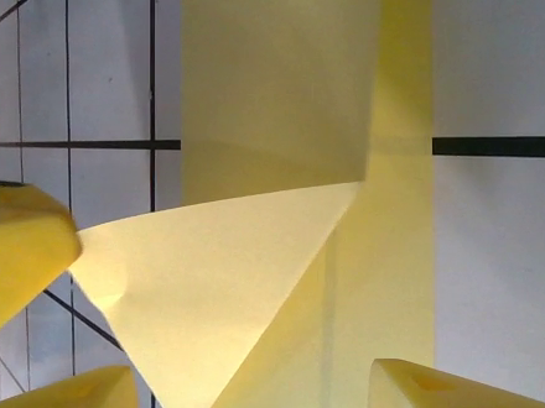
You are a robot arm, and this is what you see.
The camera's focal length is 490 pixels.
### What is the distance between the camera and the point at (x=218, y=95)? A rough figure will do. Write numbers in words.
seventeen centimetres

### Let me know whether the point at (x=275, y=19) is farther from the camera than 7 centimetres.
yes

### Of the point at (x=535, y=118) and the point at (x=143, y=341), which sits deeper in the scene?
the point at (x=143, y=341)

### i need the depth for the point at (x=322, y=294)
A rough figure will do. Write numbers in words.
fourteen centimetres

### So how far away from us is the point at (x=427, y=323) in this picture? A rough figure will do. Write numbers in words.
twelve centimetres

